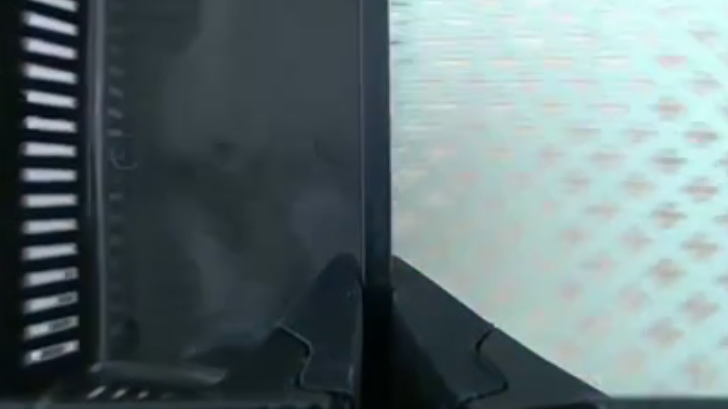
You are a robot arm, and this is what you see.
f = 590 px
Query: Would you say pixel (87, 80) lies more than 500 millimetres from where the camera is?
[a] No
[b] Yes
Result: a
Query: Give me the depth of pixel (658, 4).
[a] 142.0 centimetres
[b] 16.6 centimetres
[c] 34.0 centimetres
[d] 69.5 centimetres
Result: c
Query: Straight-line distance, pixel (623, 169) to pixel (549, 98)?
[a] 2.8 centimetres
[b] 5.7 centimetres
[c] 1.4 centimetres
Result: b
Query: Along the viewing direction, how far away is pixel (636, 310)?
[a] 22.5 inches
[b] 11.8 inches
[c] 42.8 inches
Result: b
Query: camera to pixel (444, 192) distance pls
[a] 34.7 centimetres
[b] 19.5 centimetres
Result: a
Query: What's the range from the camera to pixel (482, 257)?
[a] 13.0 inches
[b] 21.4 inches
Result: a
